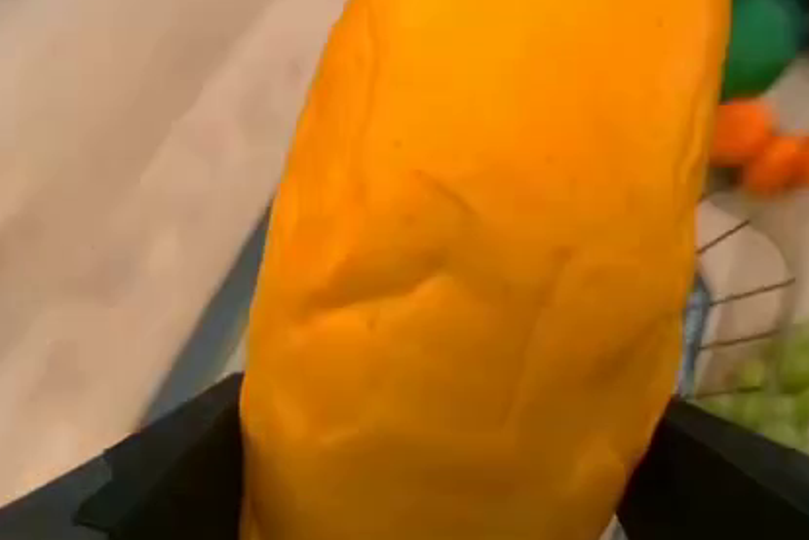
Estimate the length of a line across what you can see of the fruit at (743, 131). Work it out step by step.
Actual size ~ 4.5 cm
Opposite edges: (738, 165), (749, 99)
Apparent size = sqrt((749 - 738)**2 + (165 - 99)**2) = 67 px
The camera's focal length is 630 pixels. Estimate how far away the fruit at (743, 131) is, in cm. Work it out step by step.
Distance from the camera = focal length * actual size / apparent size = 630 * 4.5 / 67 = 42.3 cm
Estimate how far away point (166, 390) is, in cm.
34.5
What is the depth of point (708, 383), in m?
0.407
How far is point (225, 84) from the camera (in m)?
0.412
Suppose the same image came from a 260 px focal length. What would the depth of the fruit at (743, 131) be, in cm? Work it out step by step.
Distance from the camera = focal length * actual size / apparent size = 260 * 4.5 / 67 = 17.5 cm
